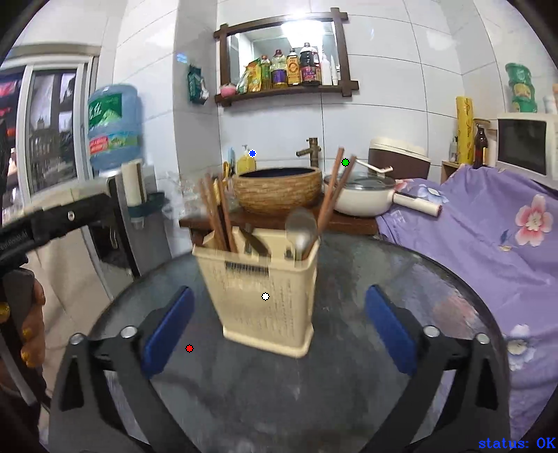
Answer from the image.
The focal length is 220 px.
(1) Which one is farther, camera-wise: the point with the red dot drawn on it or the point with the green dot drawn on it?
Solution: the point with the green dot drawn on it
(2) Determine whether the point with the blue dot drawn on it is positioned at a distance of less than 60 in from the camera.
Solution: yep
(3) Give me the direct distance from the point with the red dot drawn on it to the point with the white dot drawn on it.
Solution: about 6.8 in
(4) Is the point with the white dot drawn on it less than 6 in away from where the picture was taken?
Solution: nope
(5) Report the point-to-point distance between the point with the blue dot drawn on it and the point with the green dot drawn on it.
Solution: about 20.3 in
